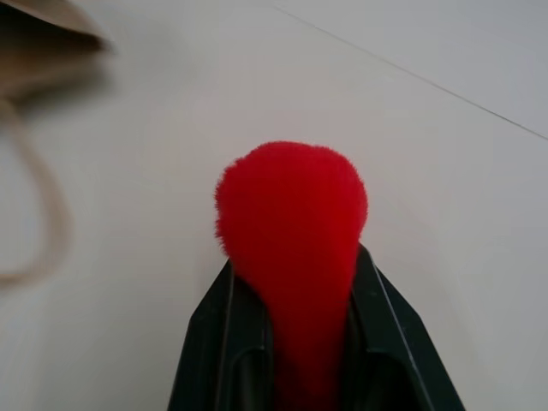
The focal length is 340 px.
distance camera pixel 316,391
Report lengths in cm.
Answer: 6.2 cm
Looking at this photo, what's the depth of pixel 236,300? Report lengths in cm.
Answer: 6.2 cm
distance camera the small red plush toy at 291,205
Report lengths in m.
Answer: 0.063 m
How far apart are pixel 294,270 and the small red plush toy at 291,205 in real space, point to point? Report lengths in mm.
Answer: 12 mm
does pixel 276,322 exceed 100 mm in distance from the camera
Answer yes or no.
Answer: no
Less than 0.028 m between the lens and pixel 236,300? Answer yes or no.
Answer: no
